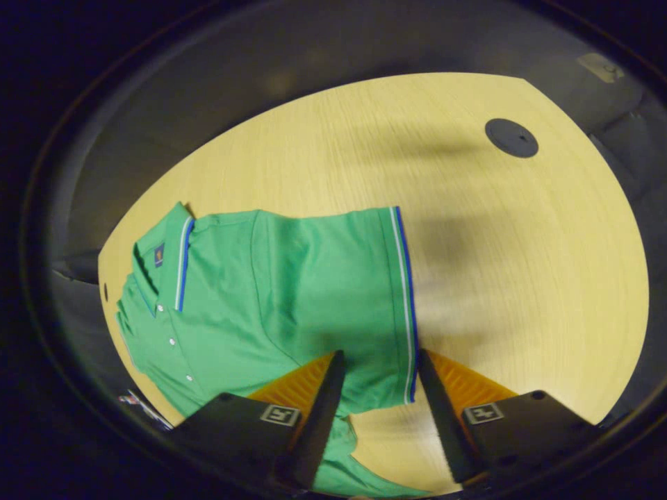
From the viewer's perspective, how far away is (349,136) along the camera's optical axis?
6.68 inches

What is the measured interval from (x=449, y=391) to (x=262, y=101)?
340mm

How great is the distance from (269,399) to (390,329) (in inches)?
3.53

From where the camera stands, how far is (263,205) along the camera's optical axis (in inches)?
7.01

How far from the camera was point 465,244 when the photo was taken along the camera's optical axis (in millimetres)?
126

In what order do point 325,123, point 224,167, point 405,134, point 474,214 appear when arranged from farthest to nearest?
point 224,167, point 325,123, point 405,134, point 474,214

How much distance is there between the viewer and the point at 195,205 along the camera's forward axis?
210mm

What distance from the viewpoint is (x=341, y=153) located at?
16.7cm

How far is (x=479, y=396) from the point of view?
6.4 cm

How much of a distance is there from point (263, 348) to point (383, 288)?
4.29 inches

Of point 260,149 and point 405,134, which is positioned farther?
point 260,149

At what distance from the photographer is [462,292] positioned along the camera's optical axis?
121 mm

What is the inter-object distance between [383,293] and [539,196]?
15.1cm

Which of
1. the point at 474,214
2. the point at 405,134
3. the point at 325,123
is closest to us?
the point at 474,214

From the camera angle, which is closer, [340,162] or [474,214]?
[474,214]

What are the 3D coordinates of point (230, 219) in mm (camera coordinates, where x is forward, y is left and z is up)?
(183, 94, 30)

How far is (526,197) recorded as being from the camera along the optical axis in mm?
116

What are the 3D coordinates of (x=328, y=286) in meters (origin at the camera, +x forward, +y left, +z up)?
(0.148, 0.003, -0.028)

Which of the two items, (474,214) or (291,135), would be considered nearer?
(474,214)

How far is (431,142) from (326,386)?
205 mm

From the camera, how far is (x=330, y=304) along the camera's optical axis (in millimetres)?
146

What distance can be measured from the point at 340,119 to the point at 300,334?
0.696ft

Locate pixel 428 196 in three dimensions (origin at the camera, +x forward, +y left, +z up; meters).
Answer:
(0.140, -0.064, 0.043)
